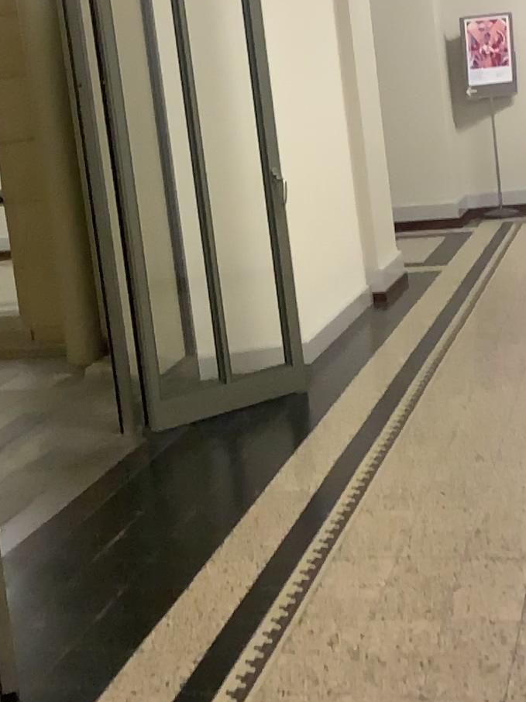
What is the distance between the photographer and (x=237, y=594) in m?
3.74

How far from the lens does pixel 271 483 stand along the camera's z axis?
4605 mm

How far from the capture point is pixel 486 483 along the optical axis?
4.37 meters

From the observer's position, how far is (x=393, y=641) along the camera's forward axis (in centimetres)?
333

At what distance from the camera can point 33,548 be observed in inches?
159

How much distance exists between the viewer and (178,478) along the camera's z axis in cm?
477
